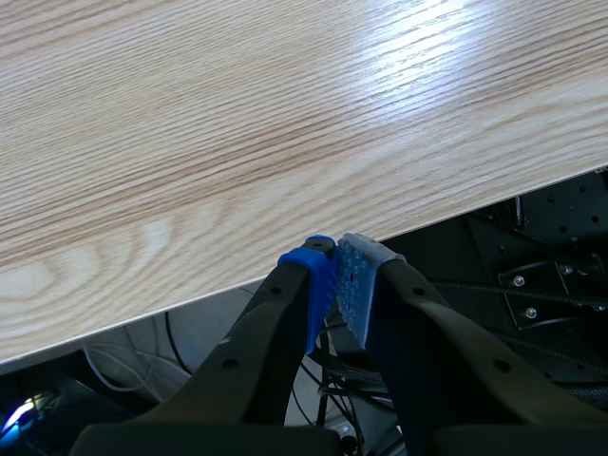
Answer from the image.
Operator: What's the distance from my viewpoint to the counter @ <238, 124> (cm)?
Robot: Estimated at 14.7 centimeters.
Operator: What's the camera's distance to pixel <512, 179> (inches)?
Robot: The camera is 5.4 inches from pixel <512, 179>.
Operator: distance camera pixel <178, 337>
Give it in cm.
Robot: Looks like 88.1 centimeters.
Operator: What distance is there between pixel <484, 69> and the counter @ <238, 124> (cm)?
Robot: About 9.6 centimeters apart.
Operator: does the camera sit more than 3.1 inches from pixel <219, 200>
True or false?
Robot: true
